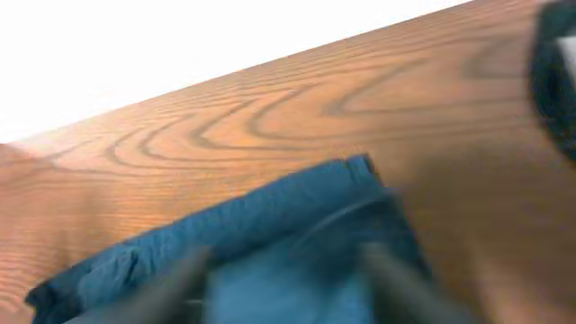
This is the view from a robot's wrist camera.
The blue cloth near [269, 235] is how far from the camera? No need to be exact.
~28 cm
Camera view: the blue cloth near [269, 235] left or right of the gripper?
left
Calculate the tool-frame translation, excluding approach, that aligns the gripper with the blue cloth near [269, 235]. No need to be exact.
2 cm left; 11 cm down
